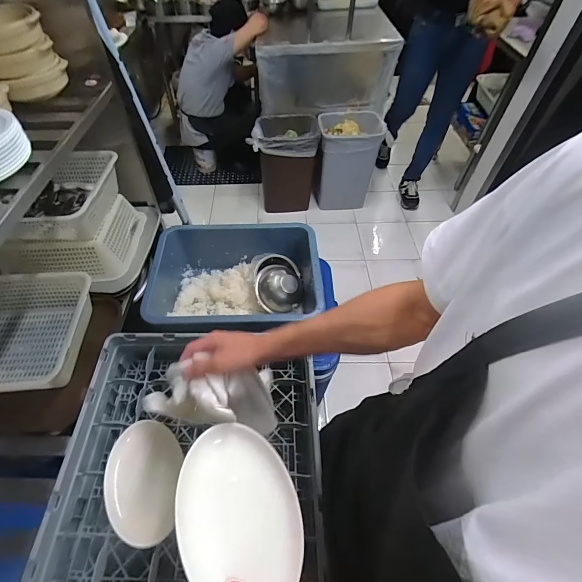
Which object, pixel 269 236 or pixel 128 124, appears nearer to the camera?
pixel 128 124

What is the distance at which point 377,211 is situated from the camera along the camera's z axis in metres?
2.24

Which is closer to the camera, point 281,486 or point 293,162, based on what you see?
point 281,486

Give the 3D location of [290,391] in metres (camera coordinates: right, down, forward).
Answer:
(-0.007, 0.251, 0.857)

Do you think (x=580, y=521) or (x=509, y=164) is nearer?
(x=580, y=521)

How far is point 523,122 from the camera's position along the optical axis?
179.6 centimetres

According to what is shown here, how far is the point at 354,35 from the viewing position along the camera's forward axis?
169.9 centimetres

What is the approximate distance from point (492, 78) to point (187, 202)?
2062mm

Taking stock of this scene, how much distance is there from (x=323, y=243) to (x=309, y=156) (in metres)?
0.51

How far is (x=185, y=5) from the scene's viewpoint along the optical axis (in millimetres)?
2089

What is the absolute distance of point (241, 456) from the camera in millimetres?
454

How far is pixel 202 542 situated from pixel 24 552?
482 millimetres

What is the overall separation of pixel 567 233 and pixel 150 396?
64.8 cm

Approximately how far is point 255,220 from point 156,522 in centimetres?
176.2

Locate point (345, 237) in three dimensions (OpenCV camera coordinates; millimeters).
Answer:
(325, -336, 2076)

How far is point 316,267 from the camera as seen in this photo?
0.97 meters

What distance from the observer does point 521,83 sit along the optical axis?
1732 millimetres

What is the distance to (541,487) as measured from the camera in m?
0.20

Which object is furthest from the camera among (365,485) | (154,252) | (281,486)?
(154,252)

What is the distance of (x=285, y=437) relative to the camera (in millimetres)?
794

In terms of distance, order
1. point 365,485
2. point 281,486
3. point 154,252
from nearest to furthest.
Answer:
point 365,485 < point 281,486 < point 154,252

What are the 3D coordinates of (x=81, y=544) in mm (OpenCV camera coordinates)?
(-413, 495, 641)

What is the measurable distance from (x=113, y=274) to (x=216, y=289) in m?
0.34
